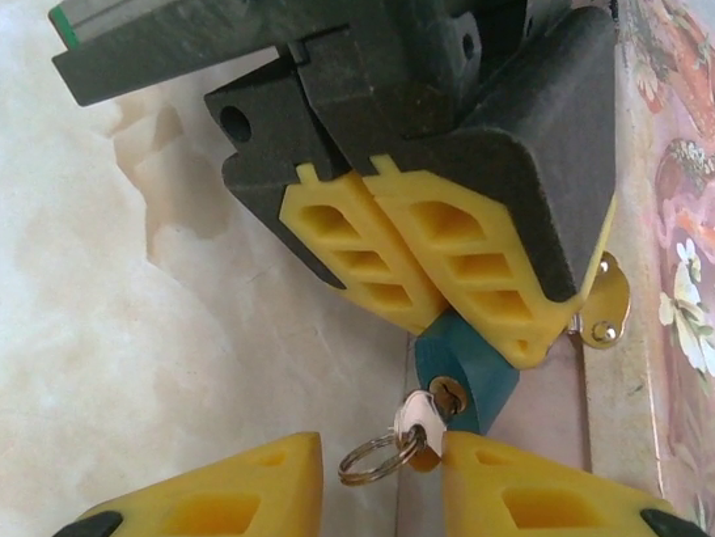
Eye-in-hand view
How far is the pink illustrated tin at x=707, y=273 away from pixel x=363, y=138? A rough figure will do. Use a full sentence.
As the crow flies, the pink illustrated tin at x=707, y=273 to pixel x=363, y=138 is 11 cm.

I want to know how far the tiny blue padlock at x=465, y=366 is from pixel x=106, y=301. A rough figure will do. Use a full sentence.
Measured point to point, the tiny blue padlock at x=465, y=366 and pixel x=106, y=301 are 9 cm apart.

What is the depth value of the pink illustrated tin at x=707, y=273? A rough figure will do. Use a full sentence.
The pink illustrated tin at x=707, y=273 has a depth from the camera of 13 cm.

What's the as-the-crow-flies distance from pixel x=529, y=335 to pixel x=73, y=405? A rough figure will do. Tell me briefly.
The Euclidean distance from pixel x=529, y=335 to pixel x=73, y=405 measures 10 cm.

Is the tiny blue padlock at x=465, y=366 less than 4 cm from the camera?
No

Let me know the depth of pixel x=529, y=335. A rough figure will do. Tell me briefly.
The depth at pixel x=529, y=335 is 9 cm.

From the small silvery key at x=422, y=419, how far is pixel x=616, y=419? A rough figure will do. Use a full sentence.
From the small silvery key at x=422, y=419 to pixel x=616, y=419 it is 4 cm.

Please report the distance between the lens and the small silvery key at x=422, y=419. A rough figure will do. Use a full sentence.
From where the picture was taken, the small silvery key at x=422, y=419 is about 9 cm away.

